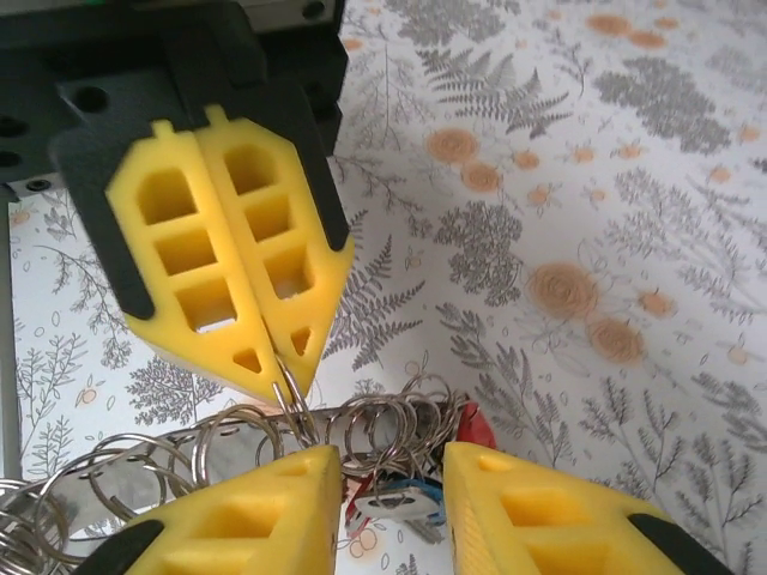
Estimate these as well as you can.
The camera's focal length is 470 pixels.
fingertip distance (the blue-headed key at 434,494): 59 mm.
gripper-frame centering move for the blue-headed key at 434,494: Right by 14 mm, then down by 46 mm.
